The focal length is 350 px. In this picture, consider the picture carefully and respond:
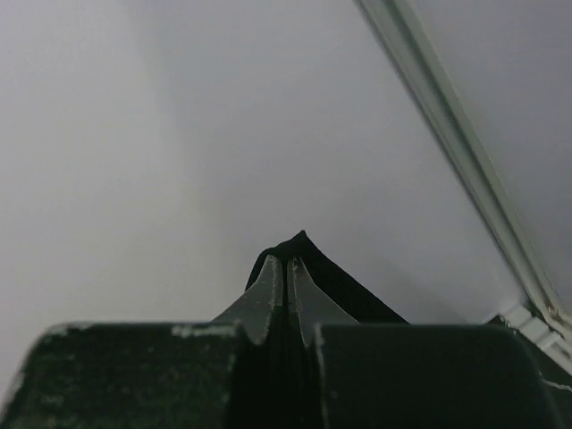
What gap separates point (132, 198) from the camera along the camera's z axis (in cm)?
34.0

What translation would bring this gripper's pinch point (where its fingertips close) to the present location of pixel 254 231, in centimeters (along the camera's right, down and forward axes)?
(-3.7, -0.5, 23.3)

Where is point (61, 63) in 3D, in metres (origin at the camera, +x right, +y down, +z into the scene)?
(-0.189, -0.128, 0.286)

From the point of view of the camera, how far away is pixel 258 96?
0.330 meters

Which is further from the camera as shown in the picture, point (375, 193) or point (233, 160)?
point (375, 193)

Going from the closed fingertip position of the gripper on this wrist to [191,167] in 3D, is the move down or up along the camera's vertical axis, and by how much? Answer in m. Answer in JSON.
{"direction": "up", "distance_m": 0.069}

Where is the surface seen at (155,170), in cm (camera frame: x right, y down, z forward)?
(-12.8, -4.6, 33.4)

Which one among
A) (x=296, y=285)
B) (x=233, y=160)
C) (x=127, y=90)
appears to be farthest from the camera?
(x=233, y=160)

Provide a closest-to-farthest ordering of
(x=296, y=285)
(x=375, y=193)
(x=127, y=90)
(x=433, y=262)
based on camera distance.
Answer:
(x=296, y=285) → (x=127, y=90) → (x=375, y=193) → (x=433, y=262)

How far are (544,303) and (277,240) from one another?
1.347ft

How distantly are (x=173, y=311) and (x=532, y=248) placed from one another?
44.3 centimetres

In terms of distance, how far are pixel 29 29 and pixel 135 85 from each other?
8.3 centimetres

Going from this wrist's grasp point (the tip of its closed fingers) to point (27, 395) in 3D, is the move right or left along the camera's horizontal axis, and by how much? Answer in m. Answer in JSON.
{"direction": "left", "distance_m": 0.021}

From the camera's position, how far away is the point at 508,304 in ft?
1.736

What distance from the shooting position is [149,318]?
395 mm

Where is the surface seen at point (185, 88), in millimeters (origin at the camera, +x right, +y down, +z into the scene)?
(-94, -116, 313)

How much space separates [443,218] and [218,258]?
0.278m

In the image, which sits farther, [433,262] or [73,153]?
[433,262]

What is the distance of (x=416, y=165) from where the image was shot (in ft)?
1.297

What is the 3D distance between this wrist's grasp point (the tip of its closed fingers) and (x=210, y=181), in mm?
223

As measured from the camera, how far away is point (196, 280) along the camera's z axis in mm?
390

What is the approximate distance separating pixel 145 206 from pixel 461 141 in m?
0.335

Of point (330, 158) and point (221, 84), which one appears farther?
point (330, 158)

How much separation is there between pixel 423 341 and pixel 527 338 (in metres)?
0.572

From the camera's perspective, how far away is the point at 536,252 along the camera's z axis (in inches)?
16.95

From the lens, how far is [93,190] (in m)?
0.329

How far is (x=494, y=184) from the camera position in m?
0.391
